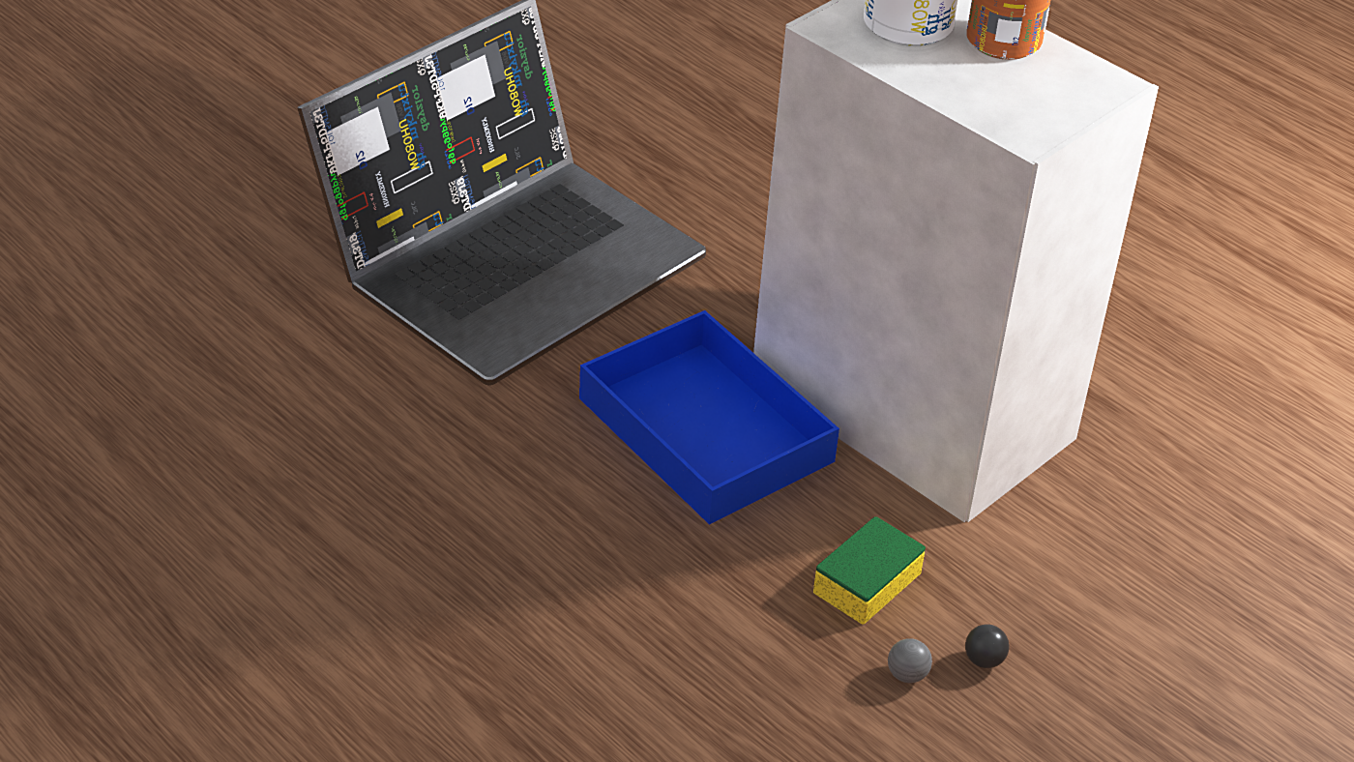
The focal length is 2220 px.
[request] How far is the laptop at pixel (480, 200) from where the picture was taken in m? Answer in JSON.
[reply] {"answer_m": 2.65}
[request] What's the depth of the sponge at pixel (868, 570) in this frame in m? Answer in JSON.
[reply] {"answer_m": 2.21}
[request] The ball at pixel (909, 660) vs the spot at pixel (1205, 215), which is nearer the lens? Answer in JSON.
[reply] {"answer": "ball at pixel (909, 660)"}
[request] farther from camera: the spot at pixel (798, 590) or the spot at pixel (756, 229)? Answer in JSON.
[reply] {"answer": "spot at pixel (756, 229)"}
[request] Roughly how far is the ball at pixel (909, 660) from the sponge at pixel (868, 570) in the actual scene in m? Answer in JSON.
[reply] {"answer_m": 0.12}
